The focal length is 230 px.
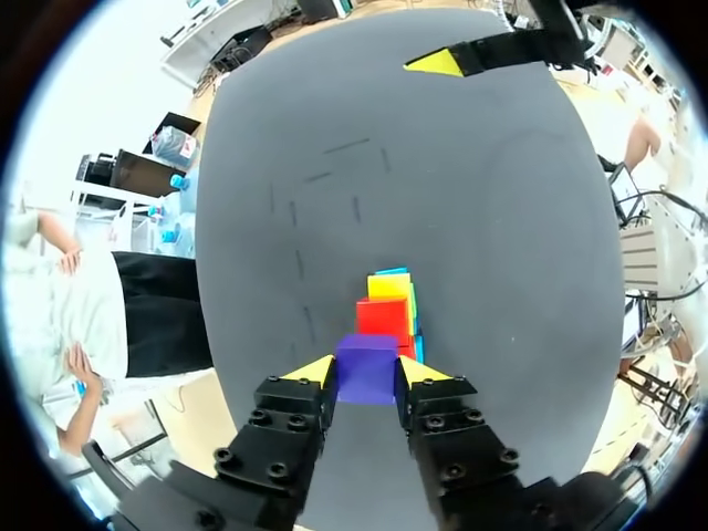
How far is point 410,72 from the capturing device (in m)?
0.251

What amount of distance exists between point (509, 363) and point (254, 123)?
1.711 ft

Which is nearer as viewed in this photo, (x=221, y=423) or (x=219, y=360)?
(x=219, y=360)

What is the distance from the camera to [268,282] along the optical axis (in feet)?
0.969

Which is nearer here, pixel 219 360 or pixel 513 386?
pixel 513 386

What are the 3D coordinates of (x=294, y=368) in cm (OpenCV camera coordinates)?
(-9.6, 13.4, 28.7)

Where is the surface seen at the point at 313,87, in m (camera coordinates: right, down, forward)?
(-0.084, -0.295, 0.285)

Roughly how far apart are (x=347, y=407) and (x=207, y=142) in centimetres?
53.8

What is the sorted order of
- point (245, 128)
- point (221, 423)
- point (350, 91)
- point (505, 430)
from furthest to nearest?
point (221, 423) → point (245, 128) → point (350, 91) → point (505, 430)

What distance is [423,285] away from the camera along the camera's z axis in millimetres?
250

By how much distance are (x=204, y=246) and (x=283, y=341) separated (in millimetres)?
219

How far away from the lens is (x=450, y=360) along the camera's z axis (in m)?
0.242

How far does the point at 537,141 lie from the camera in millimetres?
213

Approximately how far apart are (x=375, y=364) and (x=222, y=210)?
1.149 ft

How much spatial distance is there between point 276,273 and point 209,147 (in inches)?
12.37

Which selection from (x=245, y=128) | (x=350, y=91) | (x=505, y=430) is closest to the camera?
(x=505, y=430)

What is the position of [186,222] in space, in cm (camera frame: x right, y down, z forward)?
(-83.1, -22.0, 83.3)

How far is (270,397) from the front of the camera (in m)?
0.070

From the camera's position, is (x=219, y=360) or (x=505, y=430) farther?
(x=219, y=360)

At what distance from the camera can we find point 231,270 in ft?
1.023

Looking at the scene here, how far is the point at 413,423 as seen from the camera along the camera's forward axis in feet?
0.220

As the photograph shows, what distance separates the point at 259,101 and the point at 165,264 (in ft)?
1.688

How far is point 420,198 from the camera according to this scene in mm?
251
